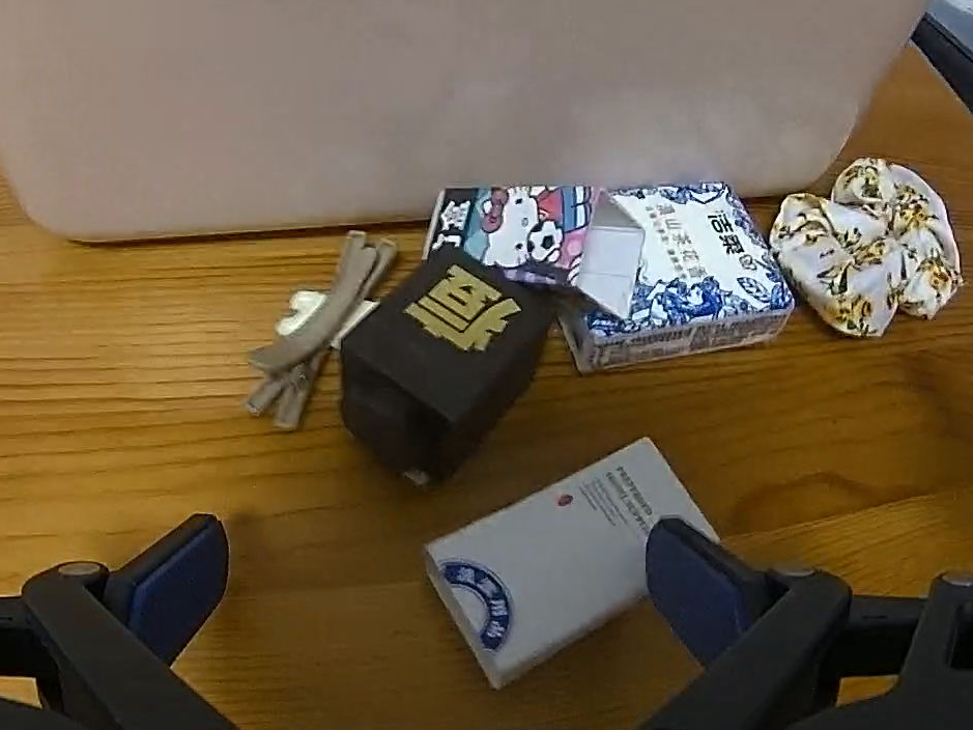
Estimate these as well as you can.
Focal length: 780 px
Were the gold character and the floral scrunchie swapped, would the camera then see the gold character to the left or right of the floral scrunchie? right
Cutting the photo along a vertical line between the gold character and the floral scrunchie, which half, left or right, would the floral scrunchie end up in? right
